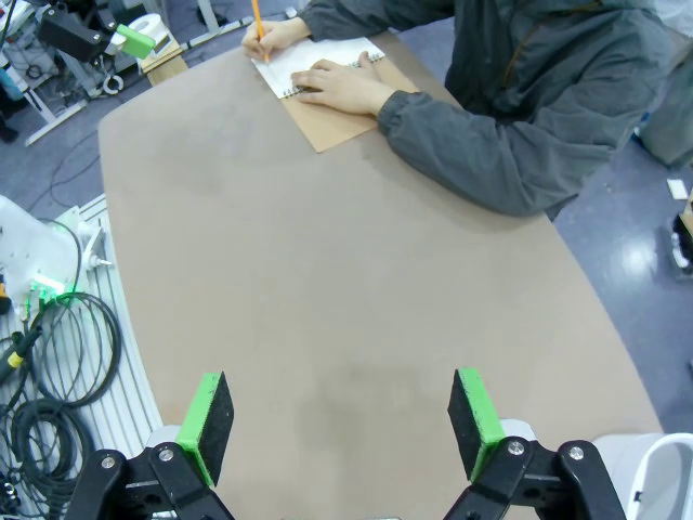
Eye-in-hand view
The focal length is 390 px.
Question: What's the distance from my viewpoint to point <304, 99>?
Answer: about 59.6 centimetres

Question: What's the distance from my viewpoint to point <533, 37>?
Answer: about 43.8 centimetres

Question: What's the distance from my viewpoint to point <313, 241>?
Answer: about 52.0 centimetres

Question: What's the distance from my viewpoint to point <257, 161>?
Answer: about 57.0 centimetres

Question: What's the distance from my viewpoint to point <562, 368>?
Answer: about 44.2 centimetres

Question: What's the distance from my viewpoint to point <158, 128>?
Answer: about 61.3 centimetres

